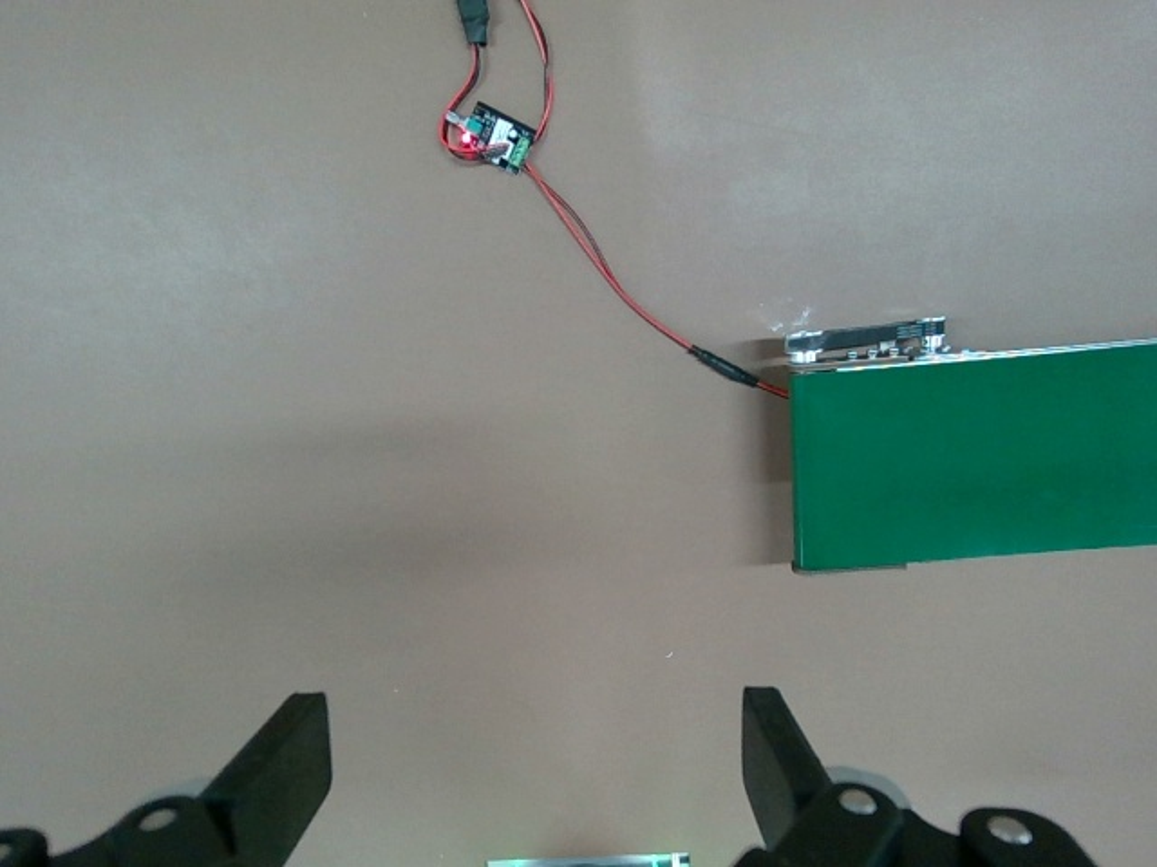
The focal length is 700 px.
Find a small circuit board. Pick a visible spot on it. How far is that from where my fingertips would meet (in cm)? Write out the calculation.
Where the fingertips would meet: pixel (540, 706), depth ≈ 16.4 cm
Small circuit board: pixel (492, 127), depth ≈ 51.5 cm
Ahead = object depth − fingertip depth = 51.5 − 16.4 = 35.1 cm
Right of the fingertips ≈ -5.7 cm
Down from the fingertips ≈ -29.4 cm
Straight-line distance = √(ahead² + right² + down²) = √(35.1² + (-5.7)² + (-29.4)²) = 46.1 cm
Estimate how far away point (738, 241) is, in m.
0.537
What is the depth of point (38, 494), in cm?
60.5
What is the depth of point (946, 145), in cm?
51.6
